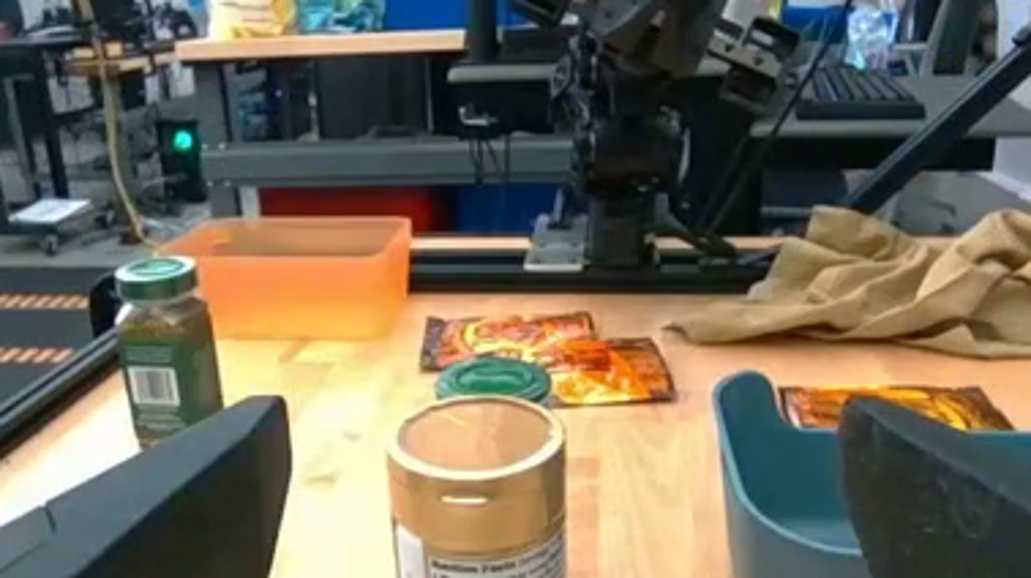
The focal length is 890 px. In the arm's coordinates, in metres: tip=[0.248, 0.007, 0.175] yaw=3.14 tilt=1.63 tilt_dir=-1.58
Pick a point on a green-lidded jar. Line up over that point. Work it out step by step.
Green-lidded jar: at (167, 358)
Where the gripper would land: below the picture
Offset right in the picture ≈ -0.193 m
Offset up in the picture ≈ 0.369 m
Picture right, in the arm's axes = (cos(yaw), sin(yaw)) = (cos(3.14), sin(3.14)) = (-1.000, 0.002)
Picture up, in the arm's axes = (-sin(yaw), cos(yaw)) = (-0.002, -1.000)
Move = offset right × picture right + offset up × picture up = -0.193 × (-1.000, 0.002) + 0.369 × (-0.002, -1.000) = (0.192, -0.369) m
Goal = tip + move = (0.248, 0.007) + (0.192, -0.369) = (0.440, -0.362) m
Distance to move = √(0.192² + (-0.369)²) = 0.416 m
Lined up already (within 0.02 m)? 0.416 ≥ 0.02, so no
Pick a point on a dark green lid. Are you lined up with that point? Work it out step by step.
Dark green lid: at (156, 276)
Where the gripper would land: below the picture
Offset right in the picture ≈ -0.194 m
Offset up in the picture ≈ 0.374 m
Picture right, in the arm's axes = (cos(yaw), sin(yaw)) = (cos(3.14), sin(3.14)) = (-1.000, 0.002)
Picture up, in the arm's axes = (-sin(yaw), cos(yaw)) = (-0.002, -1.000)
Move = offset right × picture right + offset up × picture up = -0.194 × (-1.000, 0.002) + 0.374 × (-0.002, -1.000) = (0.193, -0.374) m
Goal = tip + move = (0.248, 0.007) + (0.193, -0.374) = (0.441, -0.367) m
Distance to move = √(0.193² + (-0.374)²) = 0.421 m
Lined up (within 0.02 m)? 0.421 ≥ 0.02, so no
